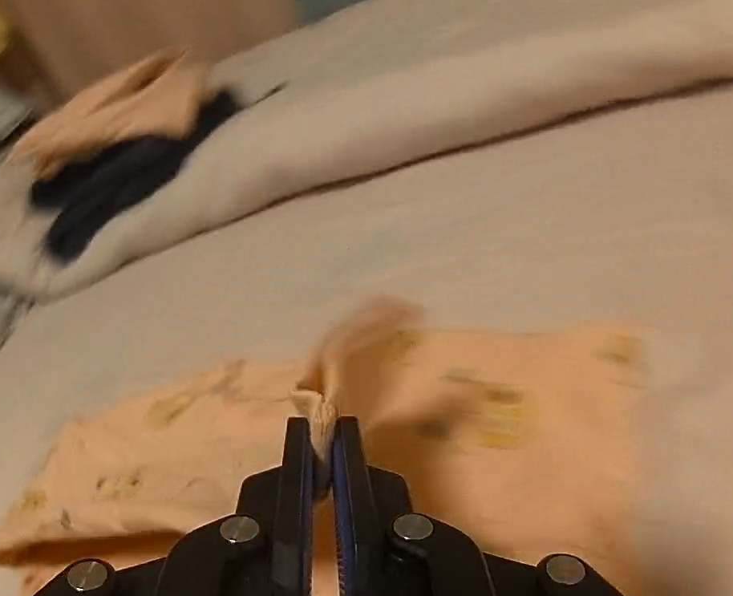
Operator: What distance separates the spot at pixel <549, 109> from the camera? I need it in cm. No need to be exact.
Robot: The spot at pixel <549, 109> sits 34 centimeters from the camera.
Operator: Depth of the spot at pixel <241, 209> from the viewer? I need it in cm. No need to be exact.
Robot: Relative to the camera, the spot at pixel <241, 209> sits at a depth of 49 centimeters.
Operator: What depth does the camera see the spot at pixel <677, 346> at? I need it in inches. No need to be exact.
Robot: The spot at pixel <677, 346> sits 8 inches from the camera.
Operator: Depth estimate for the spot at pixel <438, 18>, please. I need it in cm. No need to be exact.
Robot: The distance between the lens and the spot at pixel <438, 18> is 65 centimeters.
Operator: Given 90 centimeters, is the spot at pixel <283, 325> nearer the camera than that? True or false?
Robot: True.
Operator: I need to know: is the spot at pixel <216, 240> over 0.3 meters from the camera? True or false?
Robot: True.
